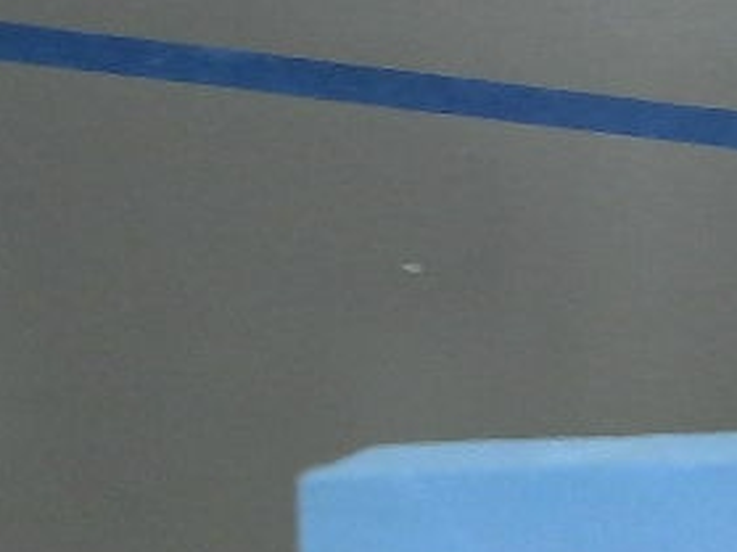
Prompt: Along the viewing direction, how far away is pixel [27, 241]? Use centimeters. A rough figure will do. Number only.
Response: 30

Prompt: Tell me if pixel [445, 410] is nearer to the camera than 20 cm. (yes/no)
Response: no

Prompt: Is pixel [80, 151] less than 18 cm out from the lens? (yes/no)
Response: no

